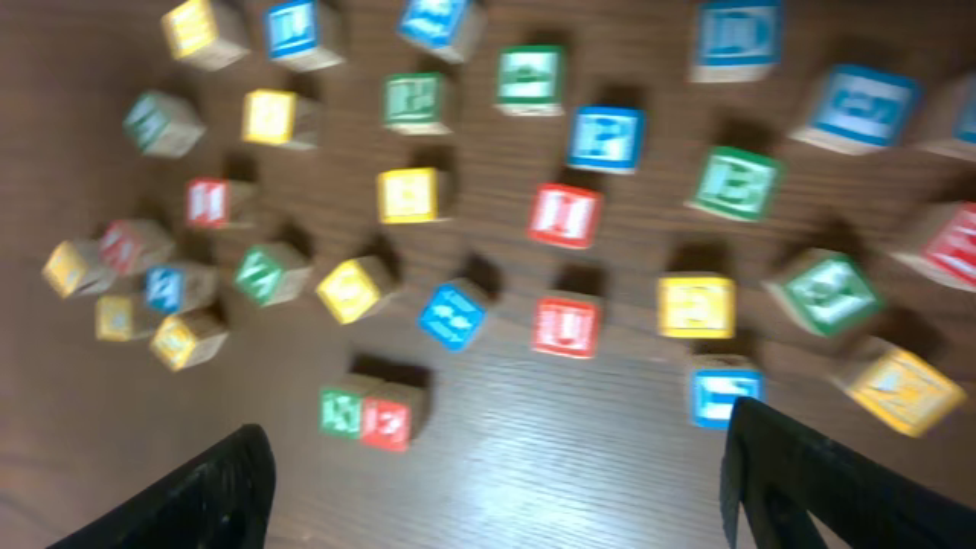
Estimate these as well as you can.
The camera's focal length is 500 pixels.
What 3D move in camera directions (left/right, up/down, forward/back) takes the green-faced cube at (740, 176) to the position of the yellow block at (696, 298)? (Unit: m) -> 0.017 m left, 0.059 m down and 0.011 m forward
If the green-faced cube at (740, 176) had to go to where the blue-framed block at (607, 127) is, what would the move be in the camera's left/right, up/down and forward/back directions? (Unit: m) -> 0.060 m left, 0.027 m up and 0.015 m forward
